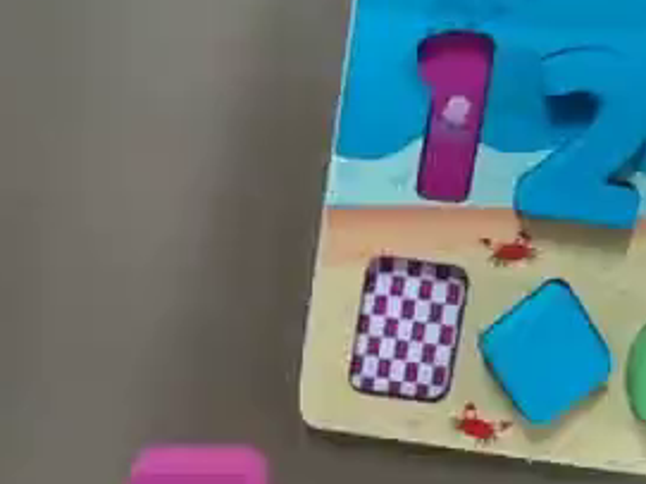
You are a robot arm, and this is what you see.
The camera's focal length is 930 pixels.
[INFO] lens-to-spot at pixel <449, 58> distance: 216 mm
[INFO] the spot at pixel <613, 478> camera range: 236 mm
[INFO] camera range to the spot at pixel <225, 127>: 220 mm
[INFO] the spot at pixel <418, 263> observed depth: 222 mm
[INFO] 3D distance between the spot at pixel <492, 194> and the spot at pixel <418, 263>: 23 mm
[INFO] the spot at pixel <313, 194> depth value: 223 mm
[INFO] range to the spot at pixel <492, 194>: 220 mm
